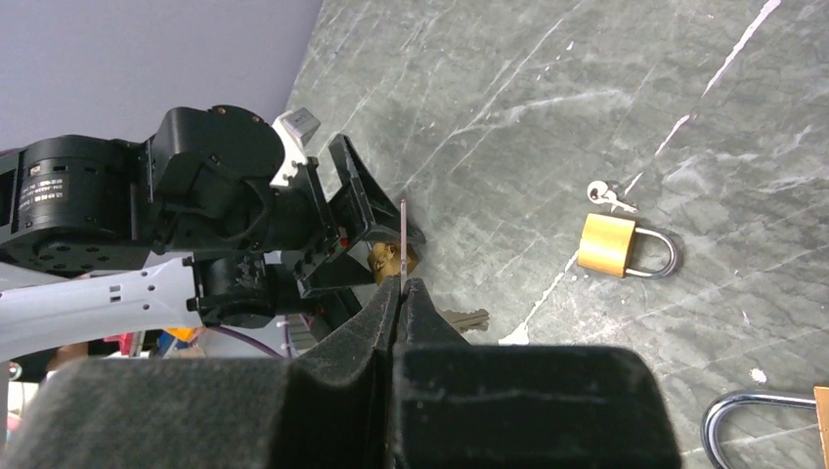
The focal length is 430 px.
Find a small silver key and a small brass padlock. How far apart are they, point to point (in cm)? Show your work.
Small silver key: pixel (599, 192), depth: about 28.5 cm
Small brass padlock: pixel (605, 246), depth: about 26.9 cm
Gap in the image plane: about 3.6 cm
Depth gap = 28.5 - 26.9 = 1.6 cm
Distance = sqrt(gap in the image plane^2 + depth gap^2) = sqrt(3.6^2 + 1.6^2) = 3.9 cm
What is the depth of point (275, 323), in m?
0.610
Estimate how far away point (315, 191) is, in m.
0.358
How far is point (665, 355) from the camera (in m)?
0.252
